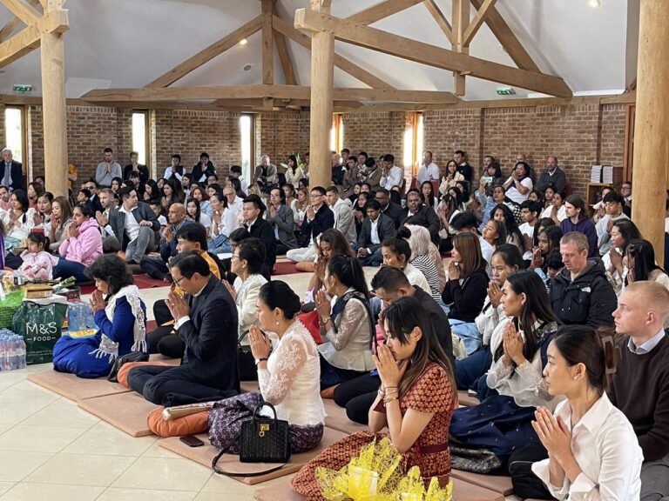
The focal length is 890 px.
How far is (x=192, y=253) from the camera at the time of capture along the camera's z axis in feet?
17.3

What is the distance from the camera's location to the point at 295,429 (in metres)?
4.50

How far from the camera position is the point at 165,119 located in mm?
19172

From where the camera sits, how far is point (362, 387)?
538 cm

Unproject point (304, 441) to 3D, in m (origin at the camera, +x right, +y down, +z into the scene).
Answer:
(-0.15, 0.97, 4.55)

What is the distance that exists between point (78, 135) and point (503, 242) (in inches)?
479

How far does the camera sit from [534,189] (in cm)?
1460

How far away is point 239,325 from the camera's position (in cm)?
599

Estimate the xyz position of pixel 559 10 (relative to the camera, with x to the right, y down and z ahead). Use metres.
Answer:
(3.41, -3.65, 13.55)

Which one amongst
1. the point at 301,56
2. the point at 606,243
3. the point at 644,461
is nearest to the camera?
the point at 644,461

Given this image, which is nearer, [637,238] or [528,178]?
[637,238]

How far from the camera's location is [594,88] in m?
15.4

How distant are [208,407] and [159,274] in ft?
17.5

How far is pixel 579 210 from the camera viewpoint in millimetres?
8930

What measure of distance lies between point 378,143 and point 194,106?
160 inches

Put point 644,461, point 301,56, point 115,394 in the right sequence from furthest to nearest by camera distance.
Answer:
1. point 301,56
2. point 115,394
3. point 644,461

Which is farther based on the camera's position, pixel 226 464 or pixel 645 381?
pixel 226 464

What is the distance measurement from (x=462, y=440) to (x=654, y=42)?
3908 mm

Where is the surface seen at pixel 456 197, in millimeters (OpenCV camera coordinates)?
(1929, -837, 14195)

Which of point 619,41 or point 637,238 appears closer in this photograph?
point 637,238

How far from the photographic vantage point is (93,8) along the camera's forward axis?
14828 mm

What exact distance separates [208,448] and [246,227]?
4786 millimetres

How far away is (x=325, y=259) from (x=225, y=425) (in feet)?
7.52
